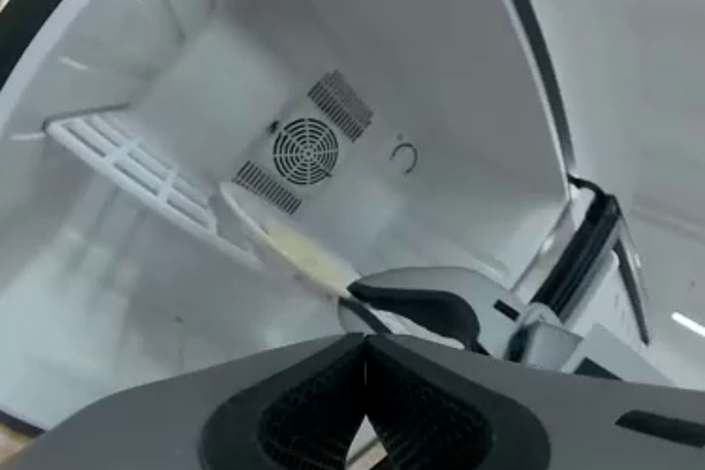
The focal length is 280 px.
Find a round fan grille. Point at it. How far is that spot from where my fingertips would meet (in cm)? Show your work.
Where the fingertips would meet: at (378, 325), depth ≈ 11.0 cm
Round fan grille: at (307, 145), depth ≈ 32.6 cm
Forward = object depth - fingertip depth = 32.6 - 11.0 = 21.6 cm
Right of the fingertips ≈ -6.8 cm
Down from the fingertips ≈ -11.0 cm
Straight-line distance = √(forward² + right² + down²) = √(21.6² + (-6.8)² + (-11.0)²) = 25.2 cm
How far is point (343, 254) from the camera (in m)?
0.407
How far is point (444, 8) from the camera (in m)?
0.186
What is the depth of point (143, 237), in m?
0.276
